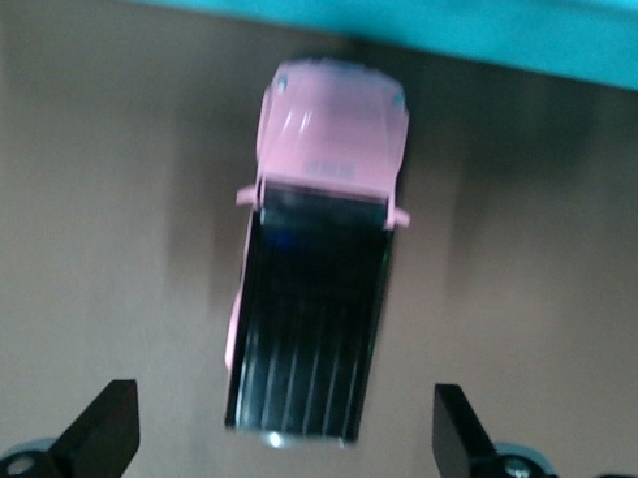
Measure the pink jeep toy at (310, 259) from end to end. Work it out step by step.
Actual span ≈ 13.8 cm
Opposite edges: (269, 432), (357, 66)
Span in the image = √((357 − 269)² + (432 − 66)²) = 376 px
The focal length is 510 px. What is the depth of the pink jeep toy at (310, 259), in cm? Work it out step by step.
Depth = focal length × actual span / span in the image = 510 × 13.8 / 376 = 18.7 cm
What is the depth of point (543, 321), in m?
0.20
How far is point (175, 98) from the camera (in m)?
0.19
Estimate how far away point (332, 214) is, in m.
0.18
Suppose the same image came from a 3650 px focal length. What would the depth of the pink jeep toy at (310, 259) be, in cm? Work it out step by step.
Depth = focal length × actual span / span in the image = 3650 × 13.8 / 376 = 134.0 cm
